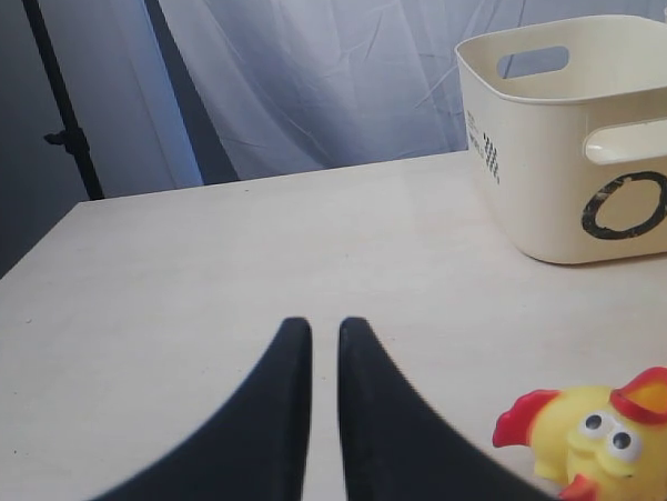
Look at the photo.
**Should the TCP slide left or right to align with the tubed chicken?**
Right.

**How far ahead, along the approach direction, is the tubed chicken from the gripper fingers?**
8.2 cm.

